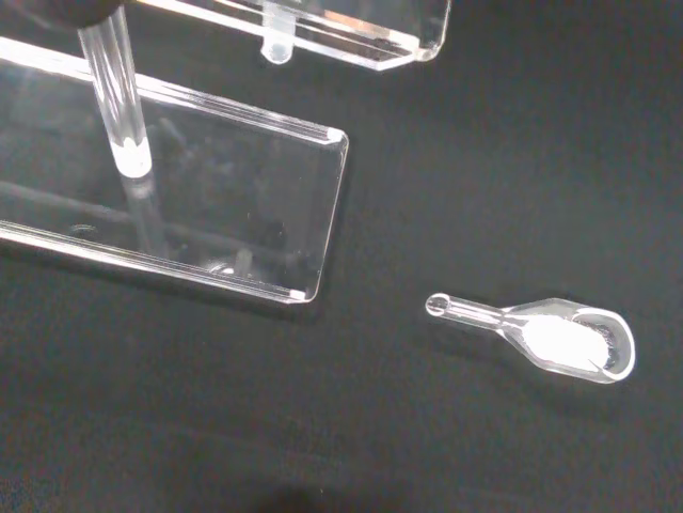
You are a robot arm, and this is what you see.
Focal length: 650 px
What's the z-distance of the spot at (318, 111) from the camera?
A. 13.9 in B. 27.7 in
A. 13.9 in
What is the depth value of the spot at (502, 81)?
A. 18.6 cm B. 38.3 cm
B. 38.3 cm
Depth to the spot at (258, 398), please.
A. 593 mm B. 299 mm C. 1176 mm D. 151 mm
B. 299 mm
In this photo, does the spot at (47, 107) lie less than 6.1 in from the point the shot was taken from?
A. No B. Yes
A. No
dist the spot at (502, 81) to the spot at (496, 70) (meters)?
0.008 m
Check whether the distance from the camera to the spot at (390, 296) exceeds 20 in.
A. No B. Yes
A. No
